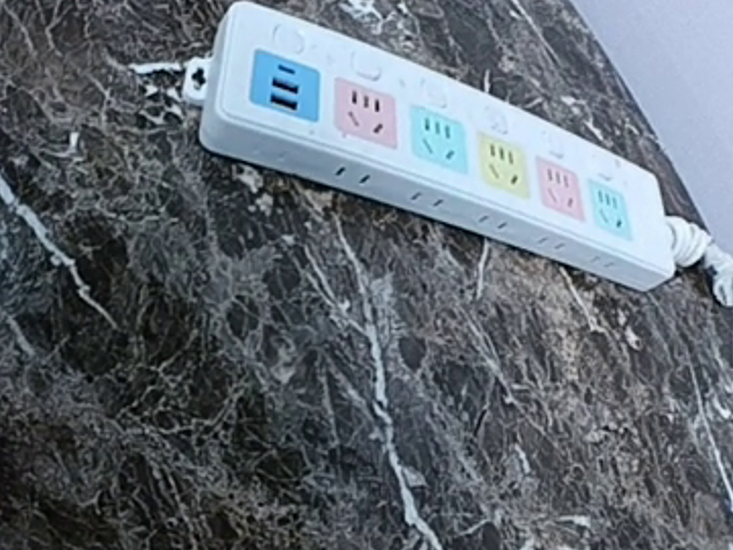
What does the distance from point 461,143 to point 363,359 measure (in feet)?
0.41

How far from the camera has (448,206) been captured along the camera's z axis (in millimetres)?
354

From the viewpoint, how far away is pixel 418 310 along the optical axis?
340mm

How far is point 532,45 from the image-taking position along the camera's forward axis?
0.49m

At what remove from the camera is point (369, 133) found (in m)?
0.33

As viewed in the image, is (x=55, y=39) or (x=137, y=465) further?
(x=55, y=39)

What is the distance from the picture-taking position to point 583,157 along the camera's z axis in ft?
1.35

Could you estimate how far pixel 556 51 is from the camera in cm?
50.8

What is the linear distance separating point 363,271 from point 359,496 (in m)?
0.10

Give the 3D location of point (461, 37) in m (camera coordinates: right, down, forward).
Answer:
(0.066, -0.159, 0.451)

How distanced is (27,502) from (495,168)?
10.84 inches

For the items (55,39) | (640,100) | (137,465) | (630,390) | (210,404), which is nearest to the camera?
(137,465)

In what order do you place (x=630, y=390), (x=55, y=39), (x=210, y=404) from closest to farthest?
1. (x=210, y=404)
2. (x=55, y=39)
3. (x=630, y=390)

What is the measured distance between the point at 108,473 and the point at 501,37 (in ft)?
1.28

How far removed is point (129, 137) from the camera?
0.976 ft

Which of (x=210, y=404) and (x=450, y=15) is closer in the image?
(x=210, y=404)

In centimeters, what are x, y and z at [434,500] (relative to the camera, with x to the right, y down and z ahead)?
(3.2, 10.1, 30.4)

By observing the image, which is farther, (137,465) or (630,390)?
(630,390)

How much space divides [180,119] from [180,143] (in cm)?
1.4

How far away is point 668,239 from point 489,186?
0.504ft

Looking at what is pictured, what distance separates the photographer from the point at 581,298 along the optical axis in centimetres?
40.8

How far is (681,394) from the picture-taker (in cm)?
42.8

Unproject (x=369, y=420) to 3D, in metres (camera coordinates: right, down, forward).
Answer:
(0.002, 0.064, 0.302)
